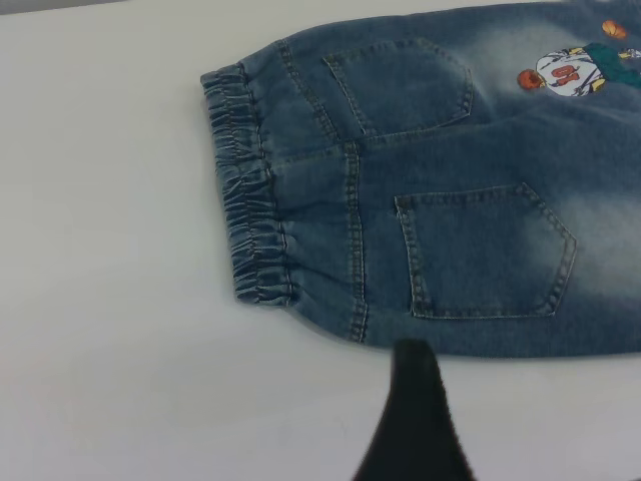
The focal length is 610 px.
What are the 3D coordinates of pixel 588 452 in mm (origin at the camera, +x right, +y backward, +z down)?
(181, -430, 143)

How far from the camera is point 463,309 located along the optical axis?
1.557 feet

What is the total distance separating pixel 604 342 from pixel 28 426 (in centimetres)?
41.6

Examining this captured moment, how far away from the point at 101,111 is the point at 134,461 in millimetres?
317

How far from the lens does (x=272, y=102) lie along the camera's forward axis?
1.872 feet

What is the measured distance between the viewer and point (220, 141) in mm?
546

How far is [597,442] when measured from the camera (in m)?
0.43

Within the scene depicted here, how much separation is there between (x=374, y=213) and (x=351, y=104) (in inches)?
4.78

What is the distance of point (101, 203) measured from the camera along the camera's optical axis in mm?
511

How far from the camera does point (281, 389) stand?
17.25 inches

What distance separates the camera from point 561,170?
53.4 centimetres

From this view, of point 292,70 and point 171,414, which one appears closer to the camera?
point 171,414

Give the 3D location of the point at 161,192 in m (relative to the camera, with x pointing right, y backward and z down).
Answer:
(-0.140, -0.521, -0.046)

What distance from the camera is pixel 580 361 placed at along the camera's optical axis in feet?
1.53

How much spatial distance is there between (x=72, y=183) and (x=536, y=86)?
1.413 feet

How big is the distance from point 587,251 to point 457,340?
0.14 m

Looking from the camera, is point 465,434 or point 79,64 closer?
point 465,434

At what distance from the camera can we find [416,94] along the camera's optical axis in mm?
575

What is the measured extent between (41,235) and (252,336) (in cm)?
19.0

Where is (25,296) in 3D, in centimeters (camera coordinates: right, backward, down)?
(-22.5, -46.3, 3.6)
